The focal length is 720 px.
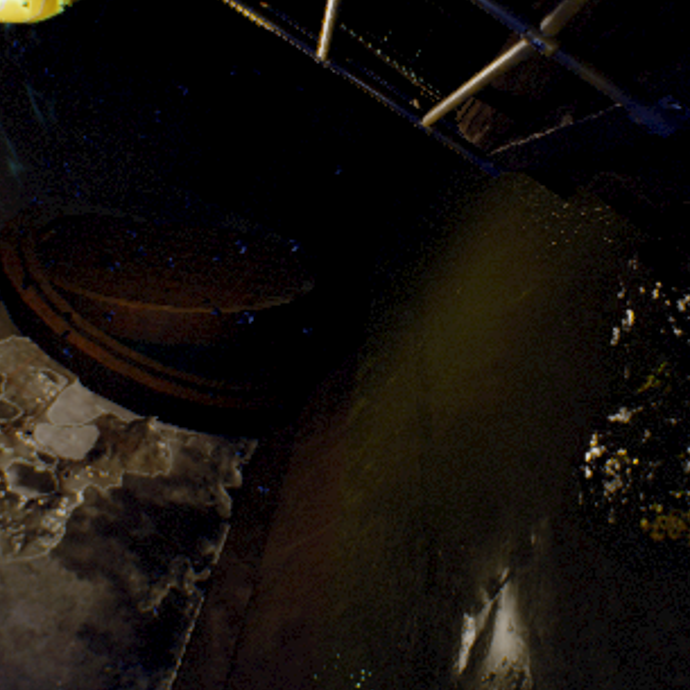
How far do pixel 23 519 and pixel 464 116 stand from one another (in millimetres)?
3381

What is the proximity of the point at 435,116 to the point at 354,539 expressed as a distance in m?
2.84

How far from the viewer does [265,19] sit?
255 centimetres

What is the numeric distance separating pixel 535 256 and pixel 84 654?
3.35m

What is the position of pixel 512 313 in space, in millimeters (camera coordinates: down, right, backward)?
(-215, 1075, -4540)

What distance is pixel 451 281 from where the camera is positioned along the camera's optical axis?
6.41 metres

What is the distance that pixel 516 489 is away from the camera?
11.0 feet

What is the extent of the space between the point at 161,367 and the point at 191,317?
0.44 m

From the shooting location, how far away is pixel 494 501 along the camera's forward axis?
3497 millimetres

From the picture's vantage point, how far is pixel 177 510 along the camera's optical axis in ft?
17.4

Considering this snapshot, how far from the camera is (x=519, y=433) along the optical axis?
360cm

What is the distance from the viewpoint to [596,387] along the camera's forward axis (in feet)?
10.2

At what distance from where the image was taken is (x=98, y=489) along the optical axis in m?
5.06

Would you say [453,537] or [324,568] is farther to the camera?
[324,568]

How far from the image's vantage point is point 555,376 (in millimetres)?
3530

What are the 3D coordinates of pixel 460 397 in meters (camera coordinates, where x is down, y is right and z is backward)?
(0.30, 0.75, -4.65)

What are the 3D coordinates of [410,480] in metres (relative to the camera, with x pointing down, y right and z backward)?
(0.74, 0.40, -4.31)

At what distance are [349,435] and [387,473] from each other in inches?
45.4

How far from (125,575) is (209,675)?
774mm
